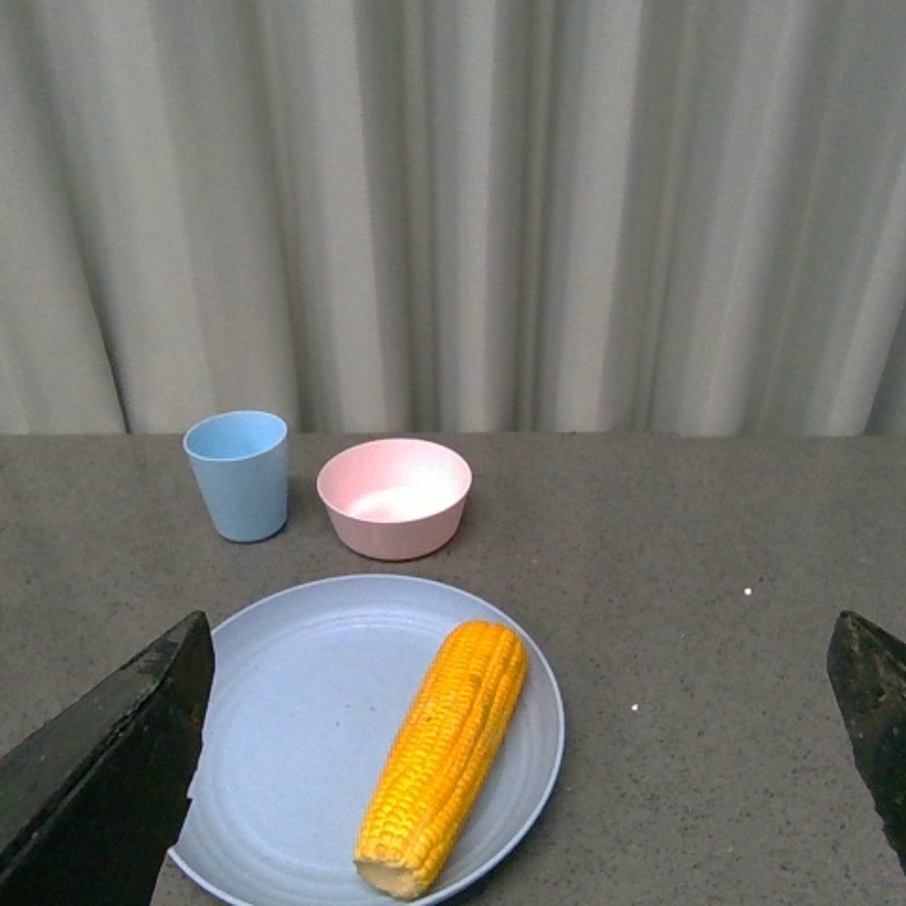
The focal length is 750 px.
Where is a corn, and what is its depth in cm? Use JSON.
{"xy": [453, 727], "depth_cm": 37.1}
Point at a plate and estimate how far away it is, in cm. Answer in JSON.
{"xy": [323, 661], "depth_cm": 46.5}
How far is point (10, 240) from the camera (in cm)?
63.0
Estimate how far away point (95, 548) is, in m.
0.583
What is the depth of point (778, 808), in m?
0.382
